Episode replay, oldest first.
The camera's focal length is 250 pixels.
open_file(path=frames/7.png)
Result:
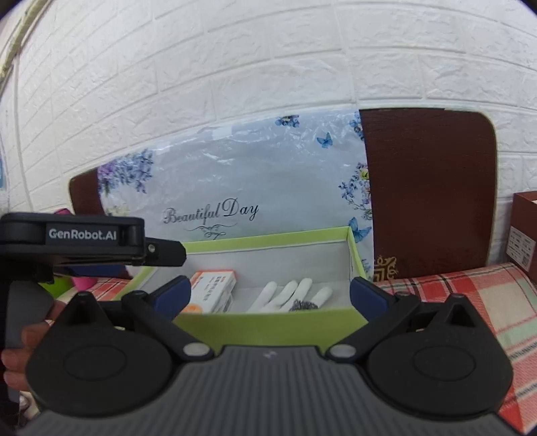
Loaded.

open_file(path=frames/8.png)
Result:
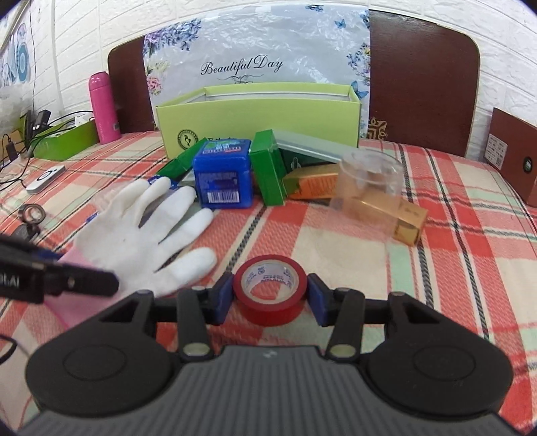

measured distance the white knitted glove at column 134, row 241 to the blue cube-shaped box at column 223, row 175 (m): 0.10
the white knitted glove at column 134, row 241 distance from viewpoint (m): 0.19
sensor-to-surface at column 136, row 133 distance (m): 0.54
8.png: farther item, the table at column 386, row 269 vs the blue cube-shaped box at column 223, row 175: blue cube-shaped box
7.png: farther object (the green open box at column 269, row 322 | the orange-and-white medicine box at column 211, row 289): orange-and-white medicine box
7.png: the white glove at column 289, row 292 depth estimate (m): 0.34
